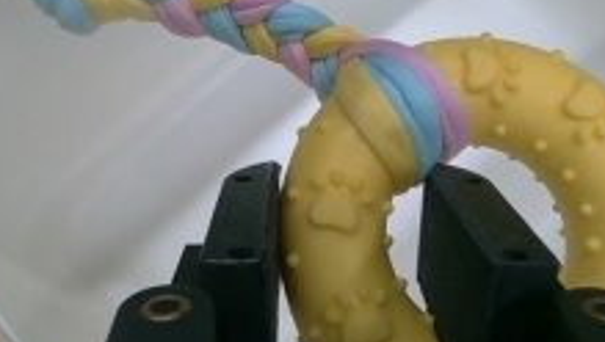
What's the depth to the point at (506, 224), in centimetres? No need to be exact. Roughly 8cm from the viewpoint.
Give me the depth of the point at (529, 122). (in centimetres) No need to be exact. The depth is 9cm.
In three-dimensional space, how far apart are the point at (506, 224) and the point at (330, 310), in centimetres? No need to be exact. 3cm
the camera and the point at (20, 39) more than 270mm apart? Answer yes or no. no
